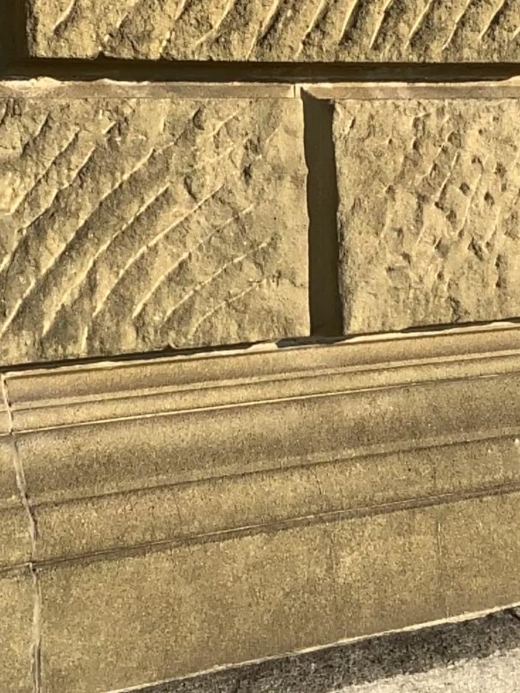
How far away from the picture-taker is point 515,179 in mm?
2339

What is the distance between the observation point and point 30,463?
6.48ft

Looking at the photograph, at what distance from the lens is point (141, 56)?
6.48ft

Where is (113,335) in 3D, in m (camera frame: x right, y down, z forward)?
(-0.25, -0.02, 2.02)

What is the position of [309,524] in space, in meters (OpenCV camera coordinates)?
(0.09, 0.31, 2.12)

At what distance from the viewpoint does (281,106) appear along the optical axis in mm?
2081

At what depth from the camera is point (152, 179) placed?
2005 millimetres

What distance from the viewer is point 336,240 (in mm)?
2190

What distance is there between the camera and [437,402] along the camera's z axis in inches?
91.4

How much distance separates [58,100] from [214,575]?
0.84m

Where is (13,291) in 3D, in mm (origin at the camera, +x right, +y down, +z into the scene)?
(-403, -91, 1936)

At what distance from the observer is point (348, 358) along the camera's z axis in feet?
7.50

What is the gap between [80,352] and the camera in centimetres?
200
